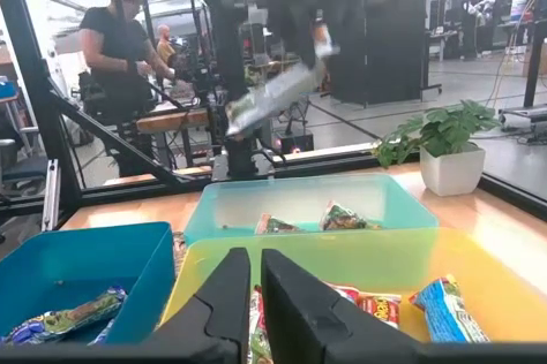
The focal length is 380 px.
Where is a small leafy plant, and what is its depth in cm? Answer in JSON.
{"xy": [439, 130], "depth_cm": 52.1}
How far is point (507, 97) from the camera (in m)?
3.456
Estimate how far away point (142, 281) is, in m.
0.329
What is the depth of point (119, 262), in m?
0.460
